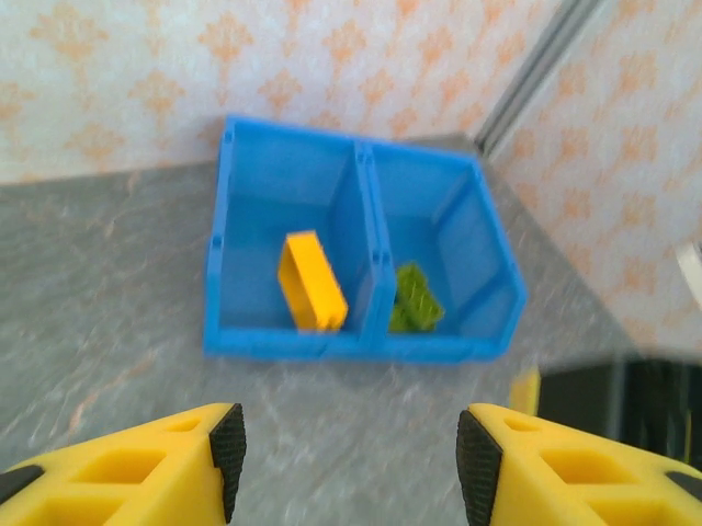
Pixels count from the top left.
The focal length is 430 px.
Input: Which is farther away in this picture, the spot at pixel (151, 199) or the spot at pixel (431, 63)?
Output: the spot at pixel (431, 63)
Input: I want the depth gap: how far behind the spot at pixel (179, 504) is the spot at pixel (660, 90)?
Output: around 491 millimeters
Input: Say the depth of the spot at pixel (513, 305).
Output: around 430 millimeters
